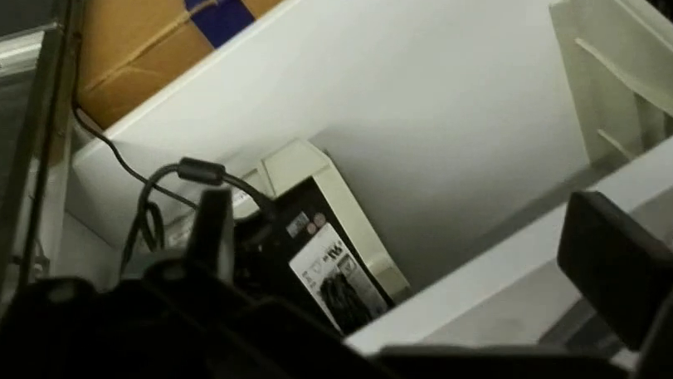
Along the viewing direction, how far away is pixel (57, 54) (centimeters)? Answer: 55.0
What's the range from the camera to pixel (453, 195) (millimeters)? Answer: 628
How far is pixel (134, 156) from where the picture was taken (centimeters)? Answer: 51.5
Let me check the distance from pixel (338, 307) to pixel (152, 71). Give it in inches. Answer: 11.7
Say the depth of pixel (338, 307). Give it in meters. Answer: 0.392
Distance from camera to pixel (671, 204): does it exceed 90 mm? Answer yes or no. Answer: Yes.
